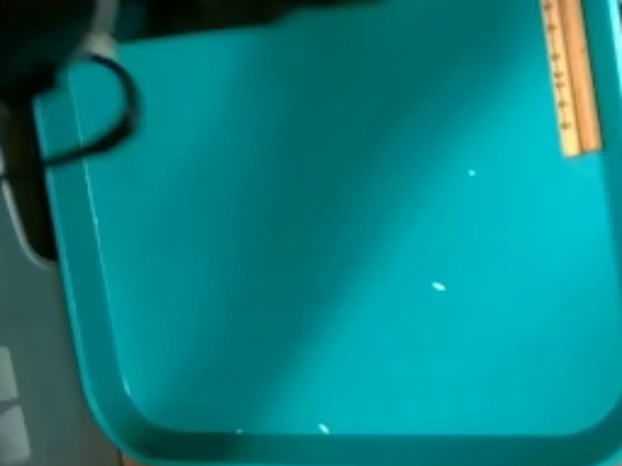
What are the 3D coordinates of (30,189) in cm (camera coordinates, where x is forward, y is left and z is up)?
(43.1, 14.7, 2.3)

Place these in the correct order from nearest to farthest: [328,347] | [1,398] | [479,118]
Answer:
[479,118]
[328,347]
[1,398]

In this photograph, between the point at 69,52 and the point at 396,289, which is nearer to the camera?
the point at 69,52

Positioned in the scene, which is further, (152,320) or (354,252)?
(152,320)

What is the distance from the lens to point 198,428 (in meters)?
0.42

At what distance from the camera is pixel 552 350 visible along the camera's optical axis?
1.033 feet

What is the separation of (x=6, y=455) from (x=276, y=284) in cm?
16.3

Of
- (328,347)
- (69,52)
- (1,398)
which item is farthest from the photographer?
(1,398)

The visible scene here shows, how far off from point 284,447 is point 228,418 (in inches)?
1.46

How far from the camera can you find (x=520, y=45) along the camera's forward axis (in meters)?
0.31

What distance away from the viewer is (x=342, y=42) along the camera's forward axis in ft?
1.14

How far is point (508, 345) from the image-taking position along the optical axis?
32.5cm

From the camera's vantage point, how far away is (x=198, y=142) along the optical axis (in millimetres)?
396

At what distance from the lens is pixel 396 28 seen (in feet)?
1.09

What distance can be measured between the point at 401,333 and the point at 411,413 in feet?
0.12

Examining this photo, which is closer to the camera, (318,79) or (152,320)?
(318,79)

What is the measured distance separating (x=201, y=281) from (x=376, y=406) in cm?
11.1

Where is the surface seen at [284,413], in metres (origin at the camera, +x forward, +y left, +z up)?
(0.391, 0.012, -0.089)

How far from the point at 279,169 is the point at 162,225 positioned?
0.08 meters

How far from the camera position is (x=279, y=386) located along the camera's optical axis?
39.1 centimetres

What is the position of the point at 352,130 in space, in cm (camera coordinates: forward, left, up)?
(35.1, -1.9, 4.5)

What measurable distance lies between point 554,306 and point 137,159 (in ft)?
0.74

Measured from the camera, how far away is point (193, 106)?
0.40 meters
